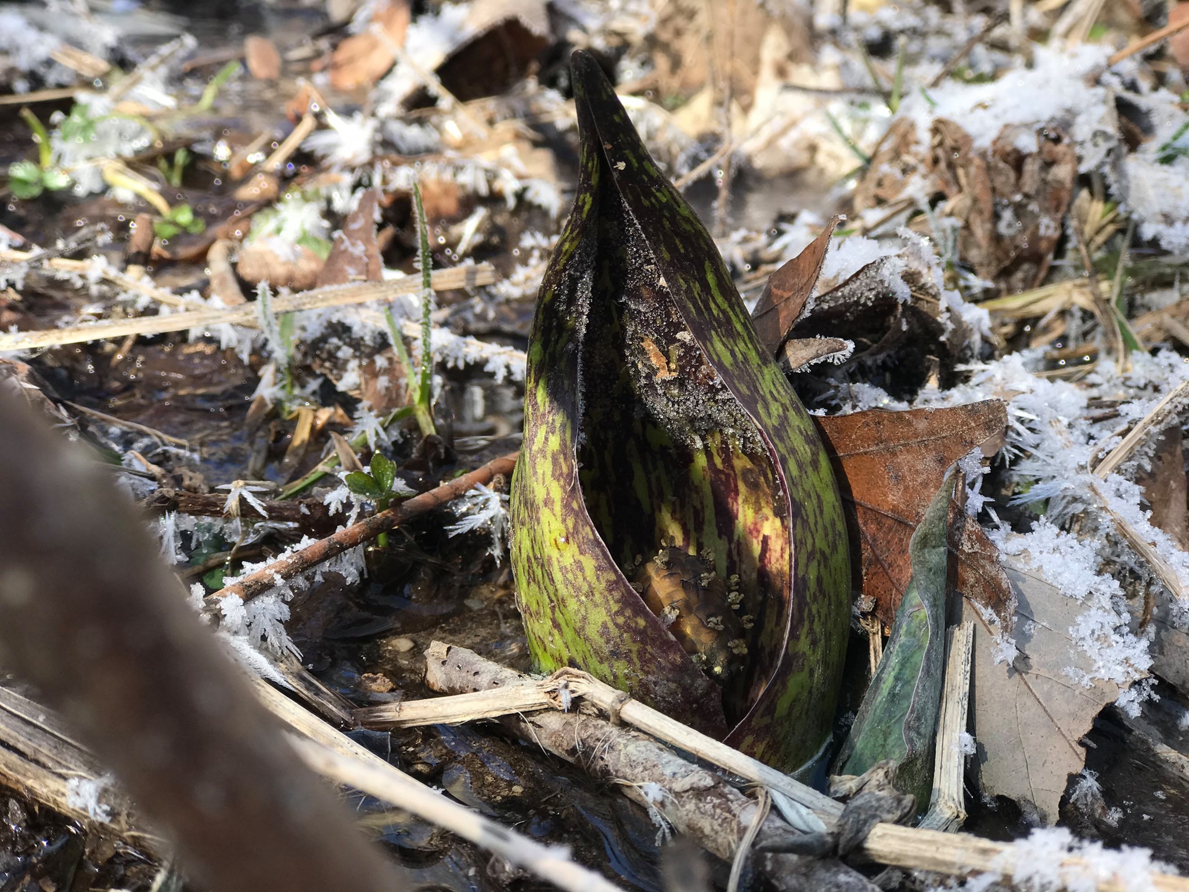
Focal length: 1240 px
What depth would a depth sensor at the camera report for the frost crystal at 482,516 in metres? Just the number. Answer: 0.22
